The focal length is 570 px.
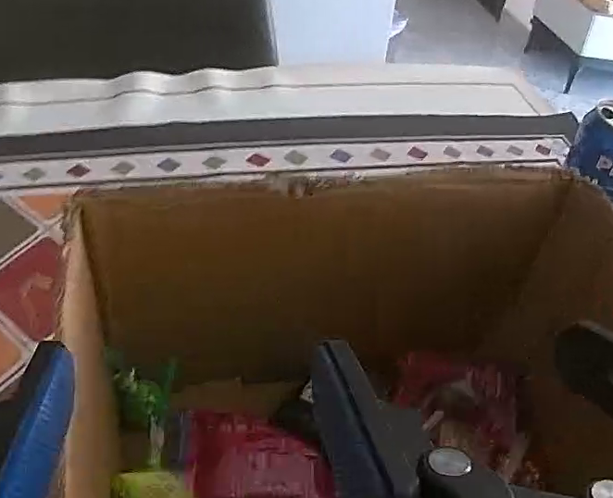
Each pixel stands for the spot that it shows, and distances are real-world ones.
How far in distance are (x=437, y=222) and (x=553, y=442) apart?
14.3 centimetres

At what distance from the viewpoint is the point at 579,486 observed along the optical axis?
0.822ft

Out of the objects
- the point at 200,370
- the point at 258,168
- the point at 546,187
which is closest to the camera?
the point at 546,187

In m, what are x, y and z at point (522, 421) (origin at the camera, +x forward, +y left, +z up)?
(0.300, -0.127, -0.098)

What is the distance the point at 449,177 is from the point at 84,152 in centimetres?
31.6

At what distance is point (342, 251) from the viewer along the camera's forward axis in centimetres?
24.0

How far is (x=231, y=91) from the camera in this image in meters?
0.52

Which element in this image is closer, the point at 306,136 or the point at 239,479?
the point at 239,479

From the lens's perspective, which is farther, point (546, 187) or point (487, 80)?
point (487, 80)

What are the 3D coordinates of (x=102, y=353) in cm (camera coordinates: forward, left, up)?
(22.5, 8.4, -4.5)

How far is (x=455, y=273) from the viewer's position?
0.27 m

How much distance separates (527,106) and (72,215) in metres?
0.53

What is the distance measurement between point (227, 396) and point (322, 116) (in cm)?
29.8

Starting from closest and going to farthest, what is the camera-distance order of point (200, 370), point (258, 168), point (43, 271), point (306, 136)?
point (200, 370), point (43, 271), point (258, 168), point (306, 136)

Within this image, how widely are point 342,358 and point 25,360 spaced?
9.98 inches

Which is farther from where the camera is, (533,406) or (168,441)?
(533,406)

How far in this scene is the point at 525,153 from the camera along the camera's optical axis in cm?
51.3

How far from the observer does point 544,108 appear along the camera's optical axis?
0.58m

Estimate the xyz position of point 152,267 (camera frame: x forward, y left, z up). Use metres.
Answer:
(0.221, 0.061, -0.008)

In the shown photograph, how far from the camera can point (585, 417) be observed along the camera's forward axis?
252 mm

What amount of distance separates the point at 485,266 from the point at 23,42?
47.5 centimetres

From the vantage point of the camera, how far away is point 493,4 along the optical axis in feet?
8.73

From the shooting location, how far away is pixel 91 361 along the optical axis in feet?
0.65
